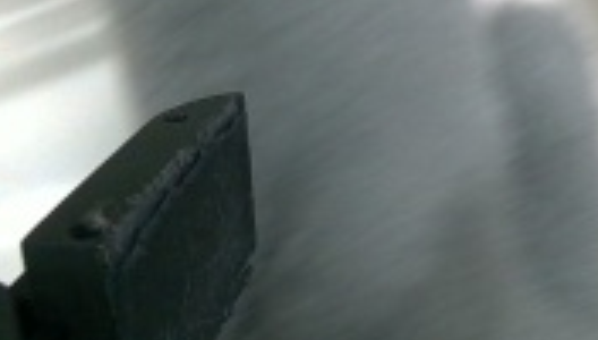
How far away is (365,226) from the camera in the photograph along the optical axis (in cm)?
19.3

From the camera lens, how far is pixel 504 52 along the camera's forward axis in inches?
7.95

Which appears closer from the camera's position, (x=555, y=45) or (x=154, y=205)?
(x=154, y=205)

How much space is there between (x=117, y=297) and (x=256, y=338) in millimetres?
122

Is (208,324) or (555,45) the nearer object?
(208,324)

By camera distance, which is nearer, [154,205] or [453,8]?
[154,205]

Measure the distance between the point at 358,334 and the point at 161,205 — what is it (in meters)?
0.120

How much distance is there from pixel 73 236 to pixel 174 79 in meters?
0.137

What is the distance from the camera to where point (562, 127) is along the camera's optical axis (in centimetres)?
19.6

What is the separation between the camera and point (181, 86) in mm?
204

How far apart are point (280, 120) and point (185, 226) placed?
120 mm

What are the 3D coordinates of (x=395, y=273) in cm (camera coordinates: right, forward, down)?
(2.5, 19.0, 2.6)

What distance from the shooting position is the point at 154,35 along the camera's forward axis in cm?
20.5

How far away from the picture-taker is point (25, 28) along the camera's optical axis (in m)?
0.203

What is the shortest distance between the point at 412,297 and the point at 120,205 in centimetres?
12.7

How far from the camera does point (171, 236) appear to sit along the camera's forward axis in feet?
0.260

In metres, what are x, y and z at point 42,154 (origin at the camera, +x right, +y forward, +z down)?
(-0.062, 0.201, -0.005)

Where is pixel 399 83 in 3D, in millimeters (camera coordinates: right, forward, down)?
(28, 202, -24)

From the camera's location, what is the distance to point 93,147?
0.658 ft

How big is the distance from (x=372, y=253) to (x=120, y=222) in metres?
0.127

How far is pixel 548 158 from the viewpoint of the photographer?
19.4cm
